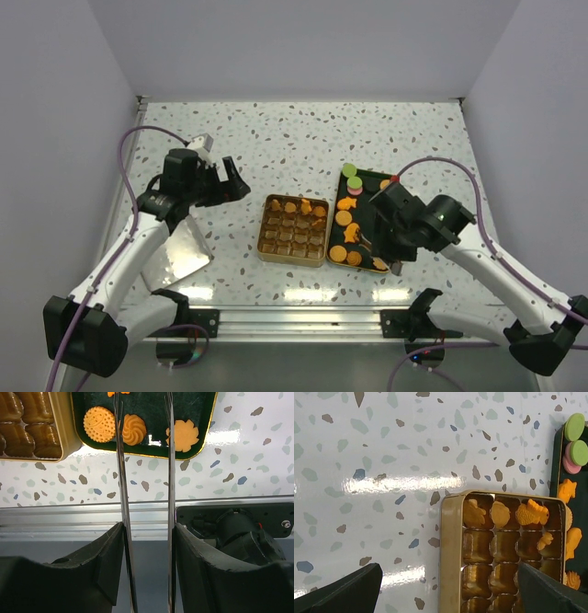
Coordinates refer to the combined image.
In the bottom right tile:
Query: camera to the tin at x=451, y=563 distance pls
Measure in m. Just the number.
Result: 0.282
